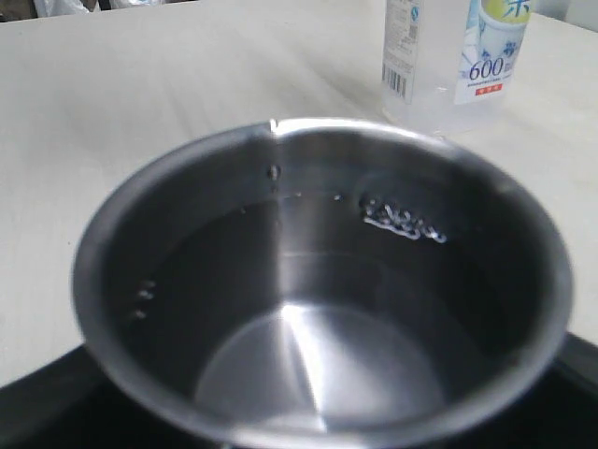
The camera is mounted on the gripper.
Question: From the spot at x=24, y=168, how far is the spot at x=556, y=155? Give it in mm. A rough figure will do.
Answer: approx. 274 millimetres

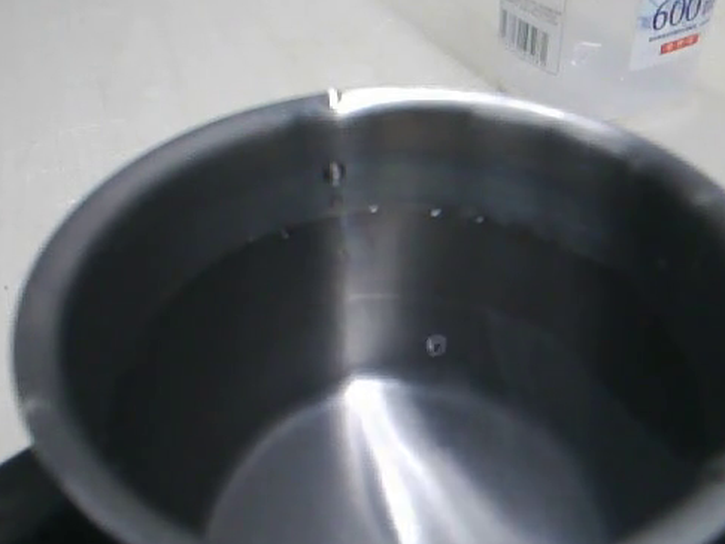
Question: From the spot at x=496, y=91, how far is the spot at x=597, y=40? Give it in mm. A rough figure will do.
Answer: approx. 50 millimetres

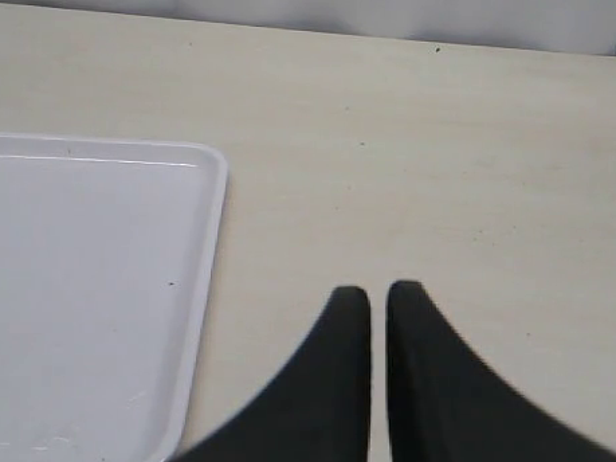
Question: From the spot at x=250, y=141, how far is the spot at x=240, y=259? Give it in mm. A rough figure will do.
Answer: approx. 135 millimetres

